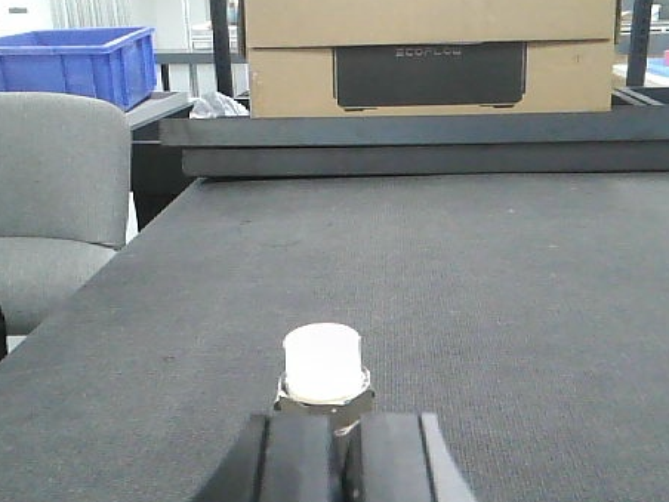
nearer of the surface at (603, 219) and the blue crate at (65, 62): the surface at (603, 219)
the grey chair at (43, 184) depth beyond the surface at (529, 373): 76 cm
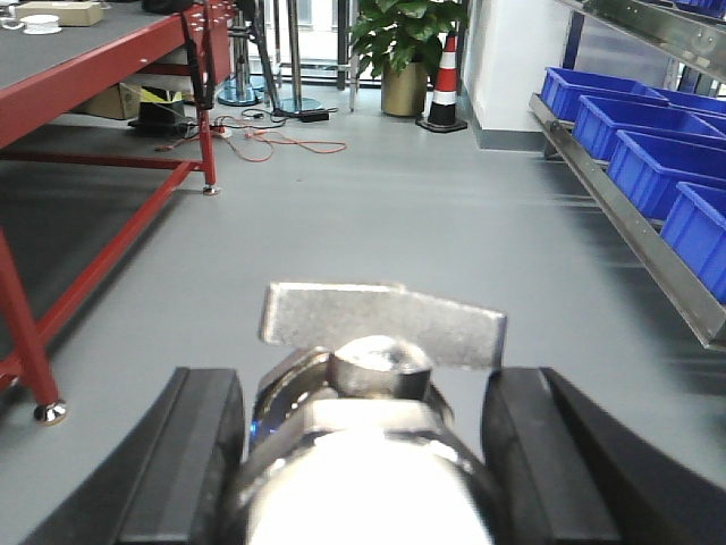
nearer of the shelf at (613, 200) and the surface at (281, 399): the surface at (281, 399)
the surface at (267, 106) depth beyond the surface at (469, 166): 72 cm
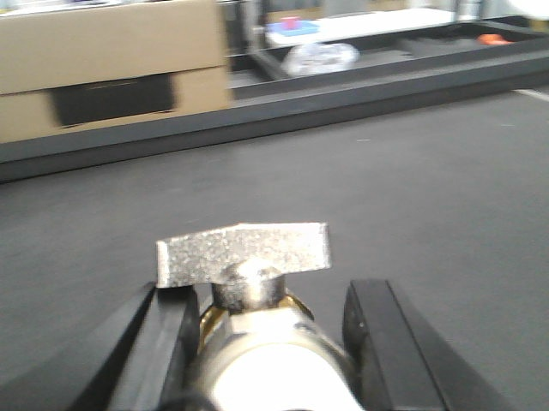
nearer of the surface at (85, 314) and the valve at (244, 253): the valve at (244, 253)
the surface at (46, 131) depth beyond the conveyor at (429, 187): 16 cm
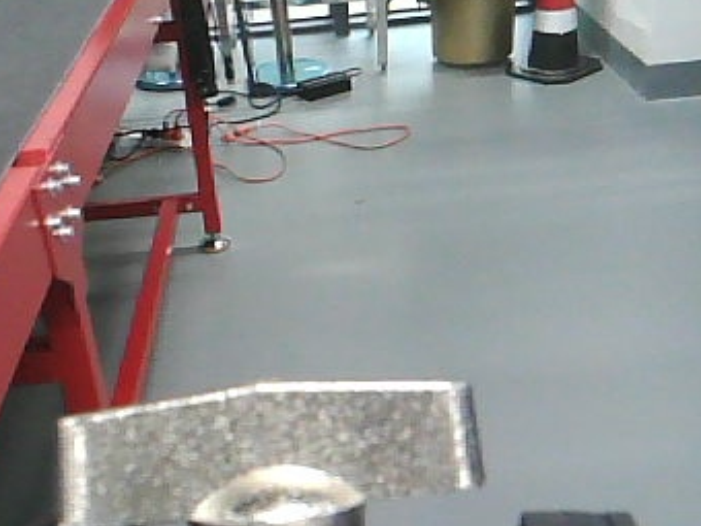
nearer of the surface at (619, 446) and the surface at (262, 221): the surface at (619, 446)
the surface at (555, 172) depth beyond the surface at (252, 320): 56 cm
